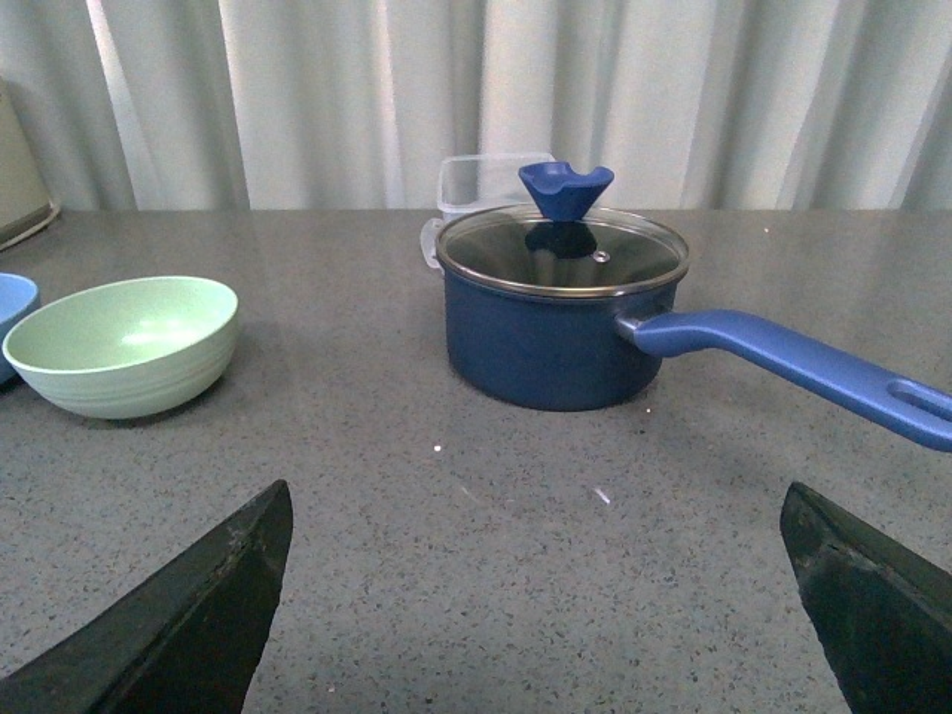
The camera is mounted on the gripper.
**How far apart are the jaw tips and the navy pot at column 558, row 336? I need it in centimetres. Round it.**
~26 centimetres

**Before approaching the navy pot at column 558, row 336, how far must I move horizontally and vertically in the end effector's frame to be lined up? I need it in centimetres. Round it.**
right by 4 centimetres, then down by 9 centimetres

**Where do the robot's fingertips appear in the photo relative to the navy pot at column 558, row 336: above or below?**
below

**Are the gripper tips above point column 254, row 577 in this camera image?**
yes

